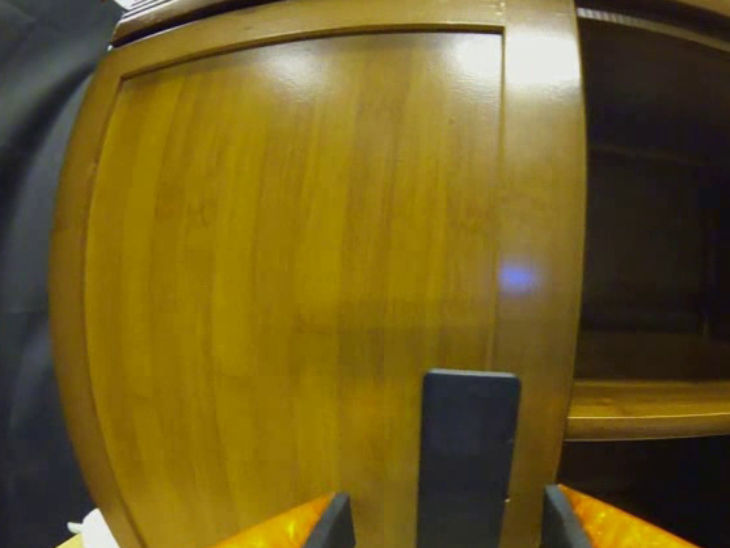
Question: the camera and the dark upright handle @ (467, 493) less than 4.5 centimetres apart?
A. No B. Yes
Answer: A

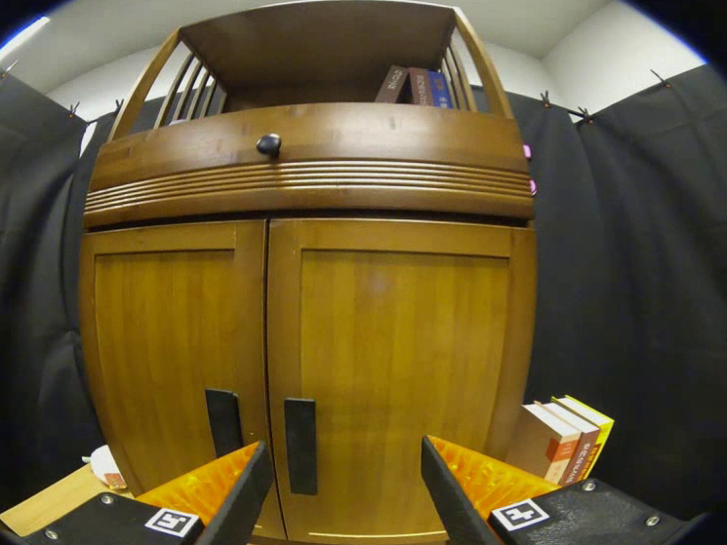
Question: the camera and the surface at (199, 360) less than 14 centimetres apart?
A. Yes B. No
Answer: B

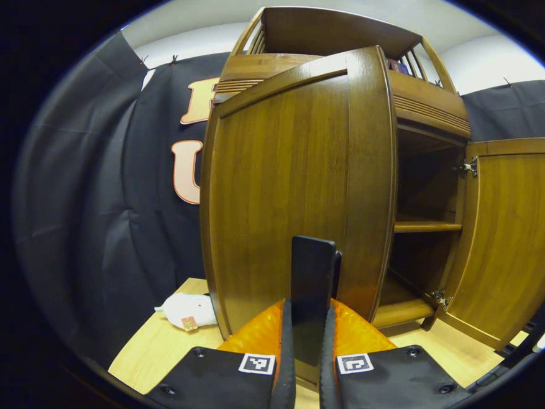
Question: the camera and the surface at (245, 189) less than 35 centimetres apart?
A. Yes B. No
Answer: A

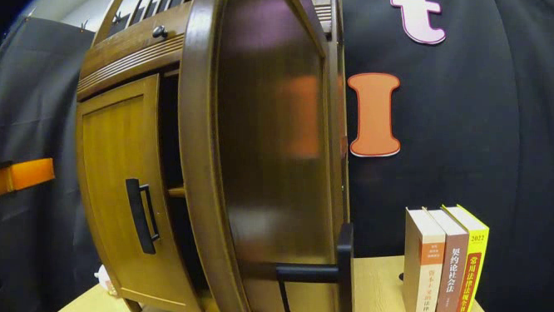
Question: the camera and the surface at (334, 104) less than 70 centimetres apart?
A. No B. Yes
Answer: B

